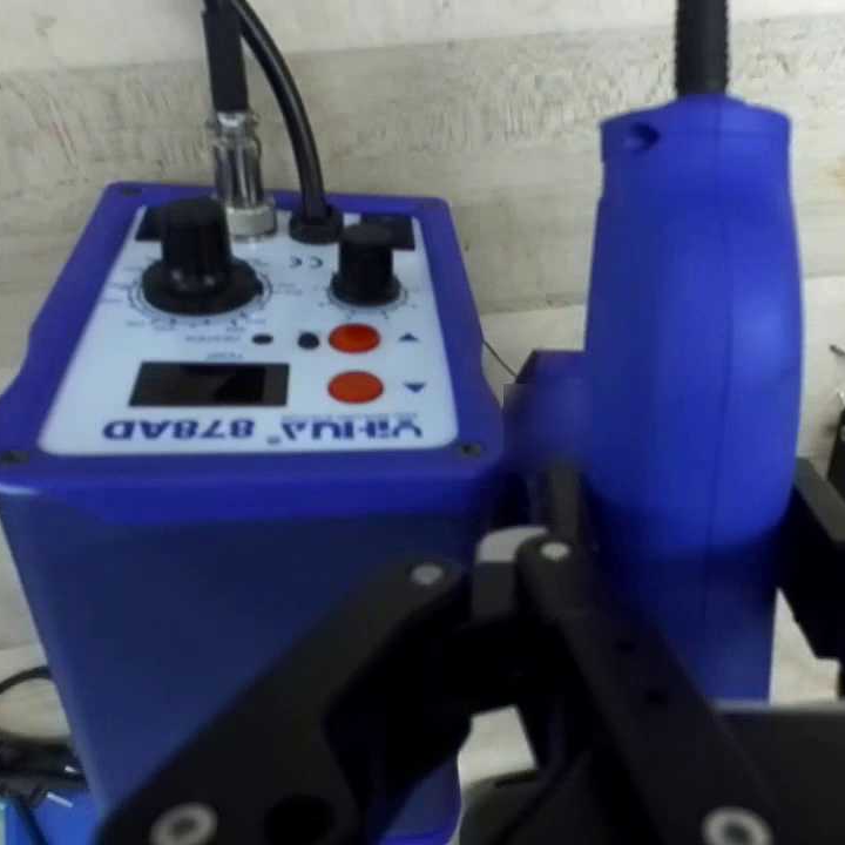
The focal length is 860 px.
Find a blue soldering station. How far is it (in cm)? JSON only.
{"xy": [249, 441], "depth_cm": 16.9}
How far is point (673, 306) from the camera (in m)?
0.134
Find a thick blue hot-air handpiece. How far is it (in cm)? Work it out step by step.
Pixel: (697, 320)
Opposite edges: (588, 390), (799, 398)
Span in the image = √((799 − 588)² + (398 − 390)²) = 211 px
Physical span ≈ 3.4 cm
Depth = focal length × physical span ÷ span in the image = 860 × 3.4 ÷ 211 = 13.9 cm
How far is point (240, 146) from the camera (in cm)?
22.4
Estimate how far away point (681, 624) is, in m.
0.146
